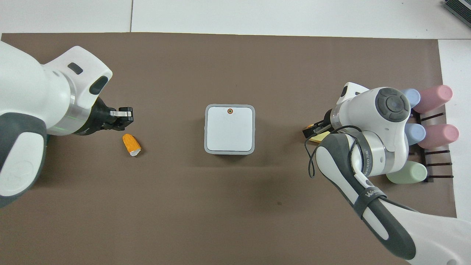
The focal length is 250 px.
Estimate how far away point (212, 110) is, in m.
0.764
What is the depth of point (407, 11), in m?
0.957
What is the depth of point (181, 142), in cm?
87.4
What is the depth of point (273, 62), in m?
0.920
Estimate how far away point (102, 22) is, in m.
0.937
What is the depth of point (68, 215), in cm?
82.3
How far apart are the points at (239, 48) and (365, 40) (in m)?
0.468
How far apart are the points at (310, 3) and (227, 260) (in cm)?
97.2
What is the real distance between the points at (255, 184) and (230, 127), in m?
0.230
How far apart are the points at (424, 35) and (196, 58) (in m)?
0.850
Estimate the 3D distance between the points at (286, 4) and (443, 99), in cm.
61.7
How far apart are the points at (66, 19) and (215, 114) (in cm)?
69.5
